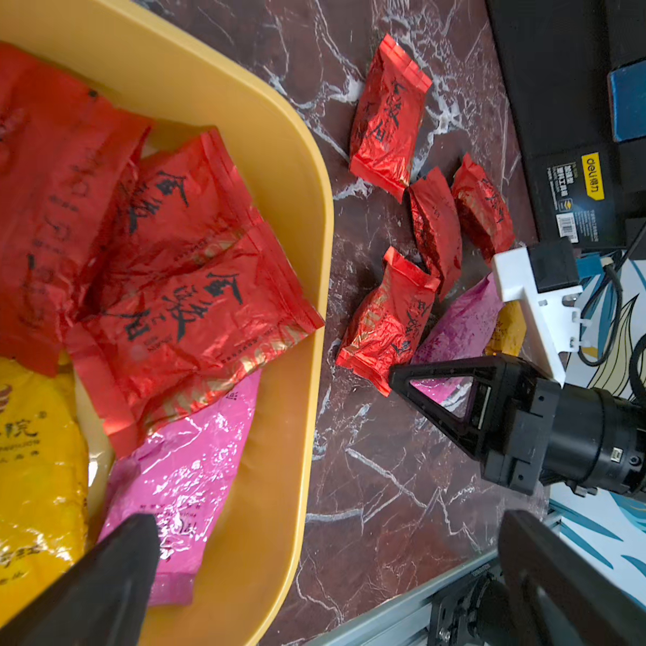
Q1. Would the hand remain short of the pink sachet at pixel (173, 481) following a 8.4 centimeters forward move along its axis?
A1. no

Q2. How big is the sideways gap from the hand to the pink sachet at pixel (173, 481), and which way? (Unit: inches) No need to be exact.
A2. It comes to 3 inches to the left.

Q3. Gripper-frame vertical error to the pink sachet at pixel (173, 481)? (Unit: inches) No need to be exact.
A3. You'd move 2 inches down.

